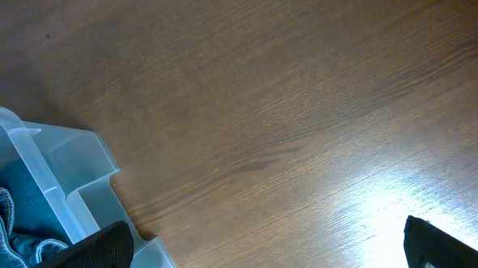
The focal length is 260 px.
what sideways move puts the gripper in line with the blue garment at pixel 26,249 in centimeters?

30.3 cm to the left

How far to go forward till I'm level with the blue garment at pixel 26,249 in centimeters?

approximately 17.7 cm

How much up-down offset separates the blue garment at pixel 26,249 from the TCP's approach line in the tool frame in centimeters?

20.2 cm down

